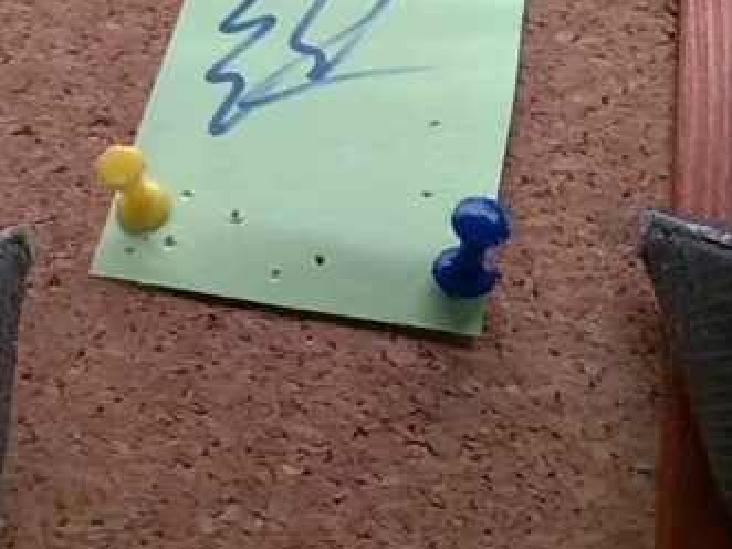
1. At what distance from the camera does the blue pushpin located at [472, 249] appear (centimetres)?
around 10.2 cm
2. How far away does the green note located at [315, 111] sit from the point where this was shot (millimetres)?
around 125 mm
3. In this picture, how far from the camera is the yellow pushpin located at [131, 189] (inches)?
around 4.4 in
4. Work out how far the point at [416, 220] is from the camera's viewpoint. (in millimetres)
around 117 mm
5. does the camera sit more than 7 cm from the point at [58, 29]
yes
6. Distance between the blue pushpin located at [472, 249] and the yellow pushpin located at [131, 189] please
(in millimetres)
around 45 mm
